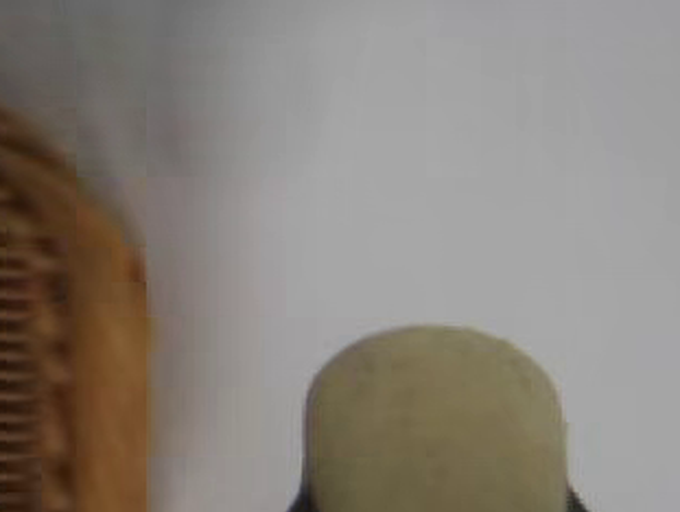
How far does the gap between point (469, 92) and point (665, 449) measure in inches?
4.04

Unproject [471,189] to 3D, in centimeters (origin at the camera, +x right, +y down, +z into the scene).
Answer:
(3.2, -1.6, 27.4)

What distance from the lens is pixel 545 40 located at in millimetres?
265

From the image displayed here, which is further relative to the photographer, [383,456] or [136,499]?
[136,499]

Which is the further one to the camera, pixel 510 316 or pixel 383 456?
pixel 510 316

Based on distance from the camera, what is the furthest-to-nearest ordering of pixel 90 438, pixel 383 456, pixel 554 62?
pixel 554 62 > pixel 90 438 > pixel 383 456

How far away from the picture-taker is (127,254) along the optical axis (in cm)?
20.5

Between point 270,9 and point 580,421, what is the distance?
0.13 metres

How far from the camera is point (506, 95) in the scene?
0.27 metres

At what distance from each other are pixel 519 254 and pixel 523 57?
0.157 feet

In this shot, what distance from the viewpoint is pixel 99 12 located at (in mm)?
278

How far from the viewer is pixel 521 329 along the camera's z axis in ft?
0.92

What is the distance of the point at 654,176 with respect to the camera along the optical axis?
267 mm

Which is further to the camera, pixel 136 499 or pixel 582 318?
pixel 582 318

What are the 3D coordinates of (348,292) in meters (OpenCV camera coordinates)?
(0.002, 0.009, 0.284)

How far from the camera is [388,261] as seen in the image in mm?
281

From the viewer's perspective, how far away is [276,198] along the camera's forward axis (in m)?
0.28

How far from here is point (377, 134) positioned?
275 mm

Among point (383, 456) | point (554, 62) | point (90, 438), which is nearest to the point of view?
point (383, 456)

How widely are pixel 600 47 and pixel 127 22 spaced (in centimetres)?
11.3

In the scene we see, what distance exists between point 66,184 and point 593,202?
131 millimetres

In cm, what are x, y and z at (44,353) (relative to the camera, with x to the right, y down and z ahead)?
(-5.0, 1.7, 19.6)

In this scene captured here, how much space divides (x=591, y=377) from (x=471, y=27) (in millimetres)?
92
